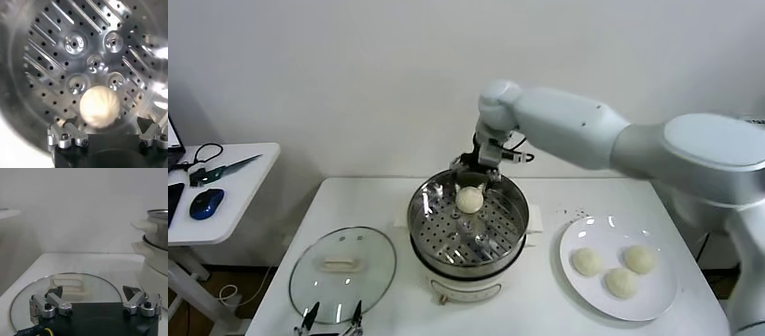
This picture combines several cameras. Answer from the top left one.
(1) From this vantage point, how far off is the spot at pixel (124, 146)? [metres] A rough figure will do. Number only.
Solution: 0.14
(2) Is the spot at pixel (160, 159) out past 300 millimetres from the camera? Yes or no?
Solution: no
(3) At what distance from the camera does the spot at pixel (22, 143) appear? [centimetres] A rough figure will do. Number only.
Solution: 47
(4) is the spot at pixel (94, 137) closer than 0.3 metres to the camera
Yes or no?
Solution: yes
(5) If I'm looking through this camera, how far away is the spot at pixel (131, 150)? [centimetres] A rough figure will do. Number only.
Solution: 14
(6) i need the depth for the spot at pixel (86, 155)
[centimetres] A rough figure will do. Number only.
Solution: 13
